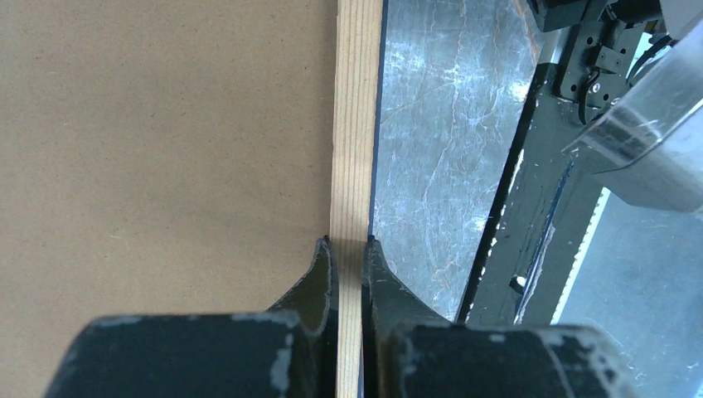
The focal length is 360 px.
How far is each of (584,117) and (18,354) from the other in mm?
457

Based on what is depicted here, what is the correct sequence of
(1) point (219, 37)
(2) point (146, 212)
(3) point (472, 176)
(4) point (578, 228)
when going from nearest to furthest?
1. (1) point (219, 37)
2. (2) point (146, 212)
3. (3) point (472, 176)
4. (4) point (578, 228)

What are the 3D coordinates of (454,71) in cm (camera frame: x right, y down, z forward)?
(8.0, -10.7, 29.6)

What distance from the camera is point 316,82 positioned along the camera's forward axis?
14.7 cm

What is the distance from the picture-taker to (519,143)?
0.34m

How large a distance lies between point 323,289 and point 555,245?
367 millimetres

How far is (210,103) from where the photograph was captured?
0.15 metres

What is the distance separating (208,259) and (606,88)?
36.5 centimetres

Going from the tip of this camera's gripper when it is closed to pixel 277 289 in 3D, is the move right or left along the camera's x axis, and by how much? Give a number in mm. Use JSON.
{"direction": "left", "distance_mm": 37}

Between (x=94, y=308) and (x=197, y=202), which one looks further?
(x=94, y=308)

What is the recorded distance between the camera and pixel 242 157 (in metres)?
0.16

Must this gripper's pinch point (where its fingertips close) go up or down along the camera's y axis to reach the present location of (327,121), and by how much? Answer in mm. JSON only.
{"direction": "up", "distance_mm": 51}

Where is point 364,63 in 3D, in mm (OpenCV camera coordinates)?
(2, -45, 118)

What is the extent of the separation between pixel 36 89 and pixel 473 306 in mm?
384

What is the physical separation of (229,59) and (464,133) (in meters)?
0.22

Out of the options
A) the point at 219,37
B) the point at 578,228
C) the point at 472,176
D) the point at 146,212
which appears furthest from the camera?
the point at 578,228

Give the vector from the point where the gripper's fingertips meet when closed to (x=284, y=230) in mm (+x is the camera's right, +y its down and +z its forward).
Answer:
(-31, -5, 15)

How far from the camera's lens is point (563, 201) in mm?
366

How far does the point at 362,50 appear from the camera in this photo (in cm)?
11.6

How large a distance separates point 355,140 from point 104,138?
4.78 inches

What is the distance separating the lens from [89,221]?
175mm

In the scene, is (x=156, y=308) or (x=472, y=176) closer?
(x=156, y=308)

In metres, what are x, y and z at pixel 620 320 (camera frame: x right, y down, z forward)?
(0.336, 0.153, 0.454)

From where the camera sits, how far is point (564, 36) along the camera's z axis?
31.2cm

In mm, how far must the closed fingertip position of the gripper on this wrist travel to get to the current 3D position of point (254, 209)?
49

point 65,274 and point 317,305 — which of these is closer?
point 317,305

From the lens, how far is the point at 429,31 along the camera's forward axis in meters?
0.28
